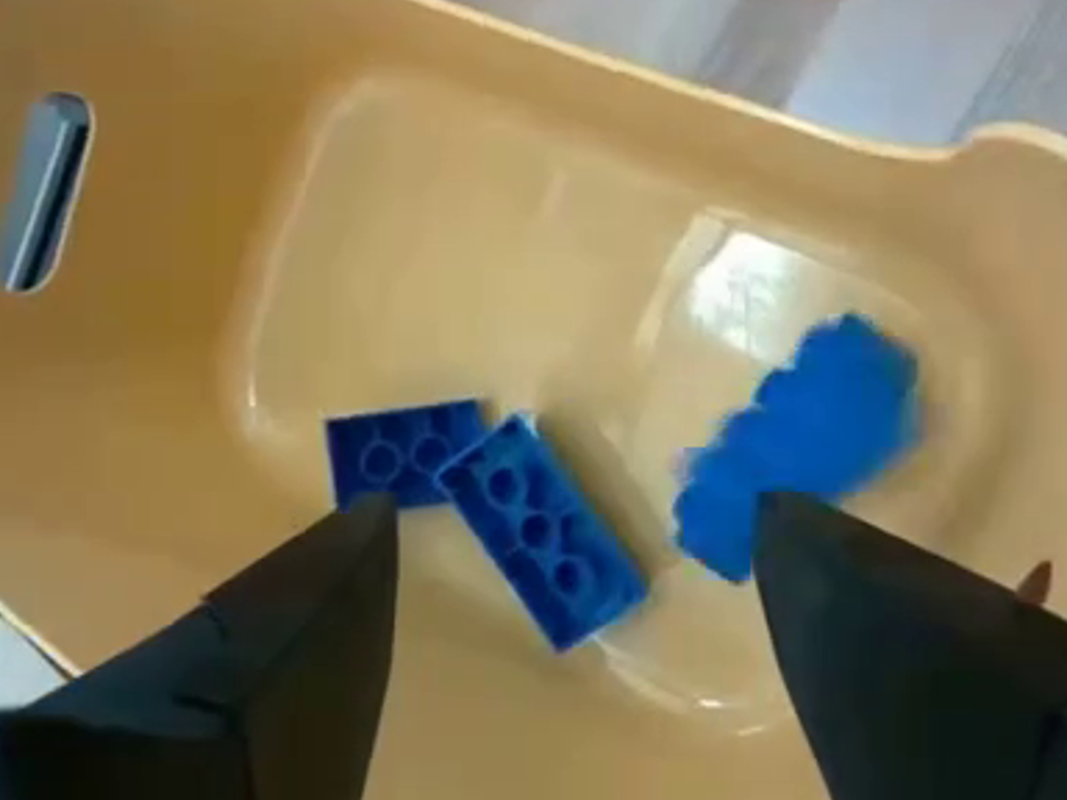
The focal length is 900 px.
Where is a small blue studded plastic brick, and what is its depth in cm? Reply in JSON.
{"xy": [568, 565], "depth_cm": 26.6}
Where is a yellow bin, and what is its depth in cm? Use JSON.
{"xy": [418, 212], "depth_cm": 30.6}
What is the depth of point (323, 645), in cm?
7.4
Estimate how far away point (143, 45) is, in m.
0.25
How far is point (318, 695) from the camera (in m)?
0.07
